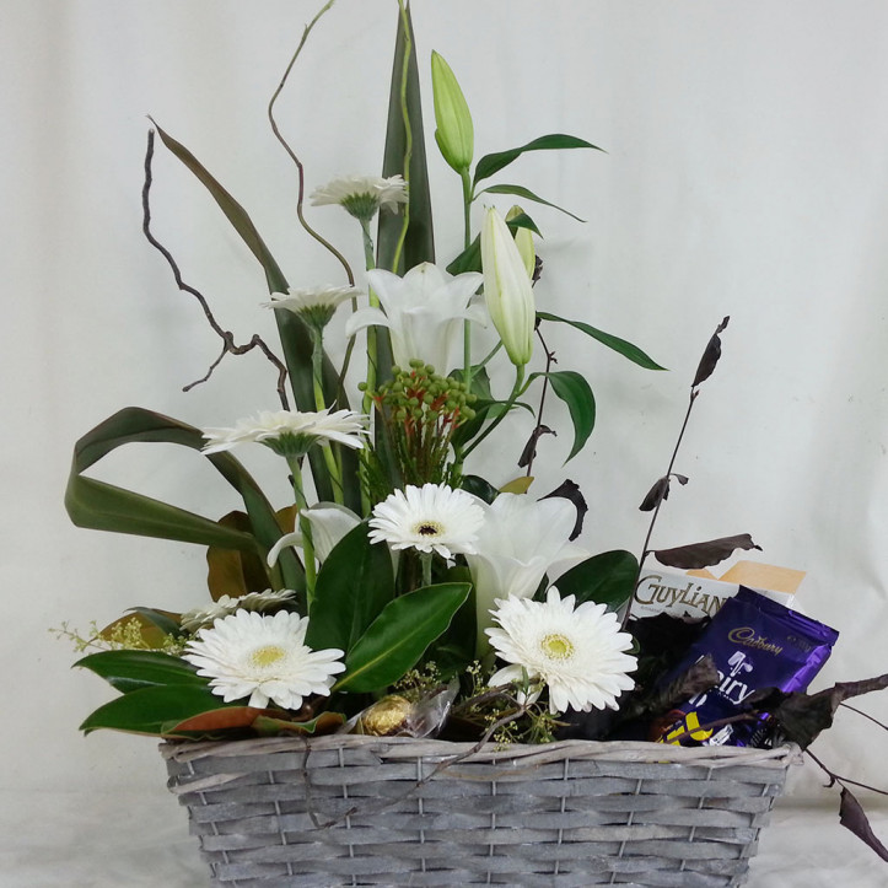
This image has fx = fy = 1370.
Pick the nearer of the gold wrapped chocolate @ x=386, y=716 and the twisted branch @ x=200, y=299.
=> The gold wrapped chocolate.
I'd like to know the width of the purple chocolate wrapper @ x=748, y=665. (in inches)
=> 2.6in.
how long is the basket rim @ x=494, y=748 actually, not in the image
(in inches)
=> 14.6in.
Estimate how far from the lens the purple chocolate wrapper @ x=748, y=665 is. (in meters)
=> 0.875m.
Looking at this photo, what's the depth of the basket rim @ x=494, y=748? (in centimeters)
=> 79.8cm.
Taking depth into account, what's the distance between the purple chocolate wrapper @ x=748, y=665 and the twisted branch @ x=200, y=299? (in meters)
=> 0.441m.
